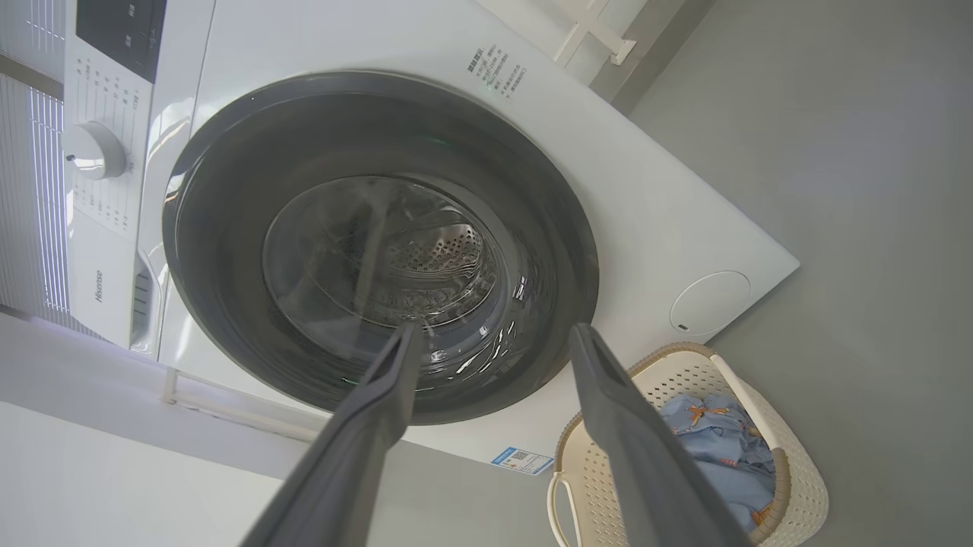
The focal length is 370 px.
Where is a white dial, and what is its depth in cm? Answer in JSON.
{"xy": [92, 151], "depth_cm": 33.4}
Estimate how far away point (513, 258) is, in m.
0.414
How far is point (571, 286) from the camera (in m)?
0.401
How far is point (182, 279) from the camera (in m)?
0.386
